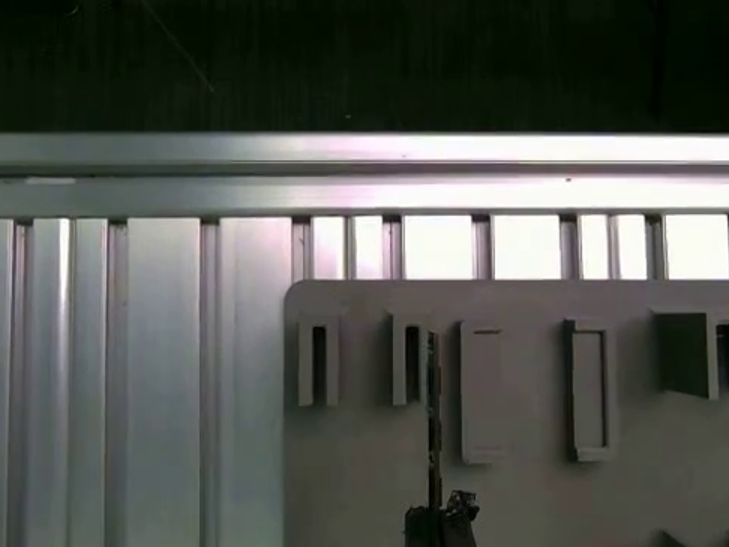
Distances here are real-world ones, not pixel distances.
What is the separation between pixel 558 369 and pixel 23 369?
22.7 cm

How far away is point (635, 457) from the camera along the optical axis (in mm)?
248

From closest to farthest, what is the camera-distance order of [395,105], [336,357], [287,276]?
[336,357] → [287,276] → [395,105]

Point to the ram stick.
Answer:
(432, 409)

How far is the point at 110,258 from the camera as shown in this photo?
261 millimetres

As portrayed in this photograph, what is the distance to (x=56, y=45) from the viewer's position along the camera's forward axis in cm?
114.6

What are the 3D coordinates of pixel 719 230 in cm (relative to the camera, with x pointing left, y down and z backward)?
(-16.3, -2.0, -26.1)

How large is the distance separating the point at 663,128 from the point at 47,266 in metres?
1.140

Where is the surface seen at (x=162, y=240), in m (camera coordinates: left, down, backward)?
(0.086, -0.014, -0.260)

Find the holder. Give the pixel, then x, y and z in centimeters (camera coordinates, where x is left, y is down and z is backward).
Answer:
(369,516), at (-0.2, 10.2, -24.7)

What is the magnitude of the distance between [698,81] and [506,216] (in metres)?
1.092

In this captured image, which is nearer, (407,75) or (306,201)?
(306,201)

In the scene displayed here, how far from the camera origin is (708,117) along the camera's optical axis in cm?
110.7

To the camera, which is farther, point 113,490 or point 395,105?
point 395,105

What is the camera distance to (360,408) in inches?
9.84

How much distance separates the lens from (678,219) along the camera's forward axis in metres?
0.262

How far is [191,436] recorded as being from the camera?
25.3cm

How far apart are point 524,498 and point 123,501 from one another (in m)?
0.169

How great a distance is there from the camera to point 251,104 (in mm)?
1125
